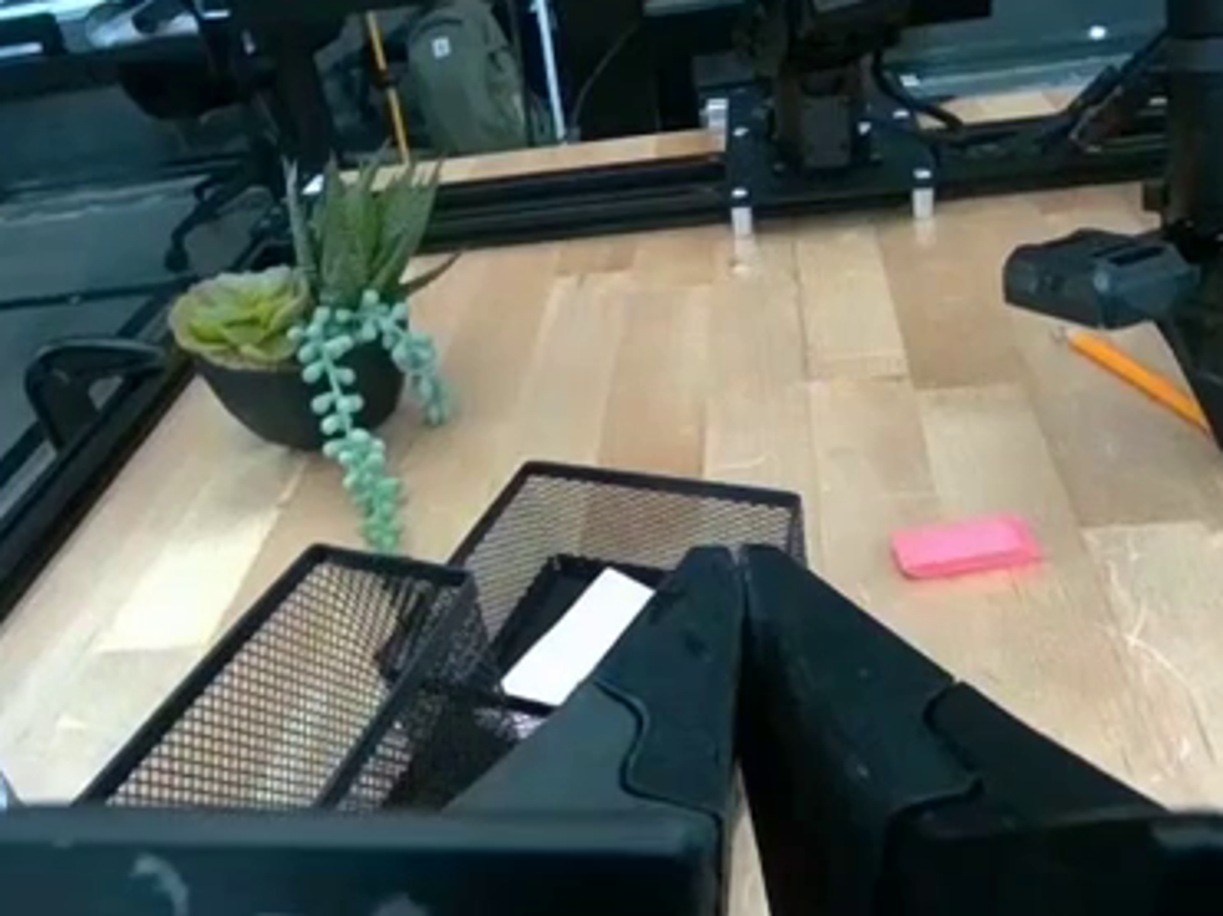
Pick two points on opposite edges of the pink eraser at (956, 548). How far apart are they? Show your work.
Real span ≈ 4.8 cm
Edges: (898, 557), (1032, 537)
Span in the image = √((1032 − 898)² + (557 − 537)²) = 135 px
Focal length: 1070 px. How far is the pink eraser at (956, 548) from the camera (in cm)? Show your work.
Distance from the camera = focal length × real span ÷ span in the image = 1070 × 4.8 ÷ 135 = 38.0 cm
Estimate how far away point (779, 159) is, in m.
0.655
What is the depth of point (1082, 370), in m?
0.468
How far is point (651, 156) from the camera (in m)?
0.739
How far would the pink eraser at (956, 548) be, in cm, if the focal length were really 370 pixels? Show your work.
Distance from the camera = focal length × real span ÷ span in the image = 370 × 4.8 ÷ 135 = 13.2 cm
